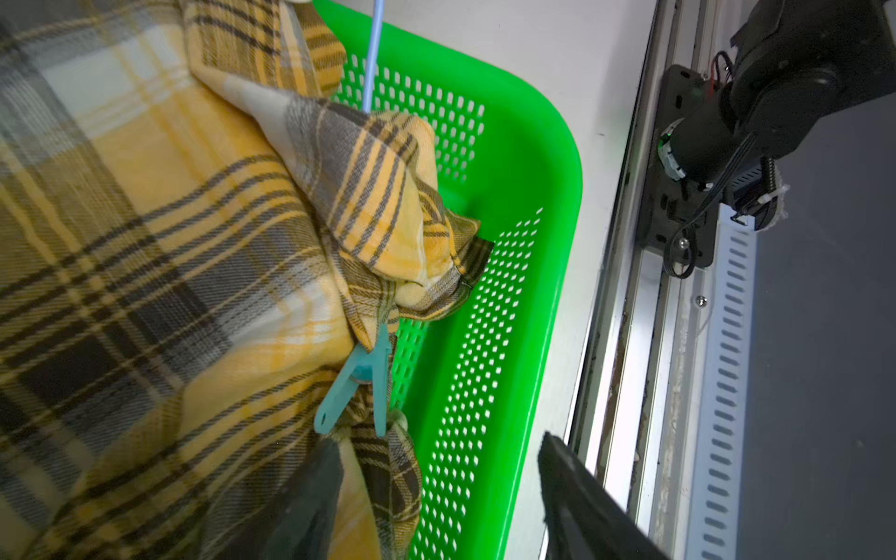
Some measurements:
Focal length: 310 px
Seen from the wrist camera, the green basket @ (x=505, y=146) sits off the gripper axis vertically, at 6.5 centimetres up.
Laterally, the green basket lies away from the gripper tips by 4.2 centimetres to the right.
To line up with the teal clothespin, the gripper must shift left.
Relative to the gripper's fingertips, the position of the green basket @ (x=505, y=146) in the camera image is higher.
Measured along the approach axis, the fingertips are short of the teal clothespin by 4.8 centimetres.
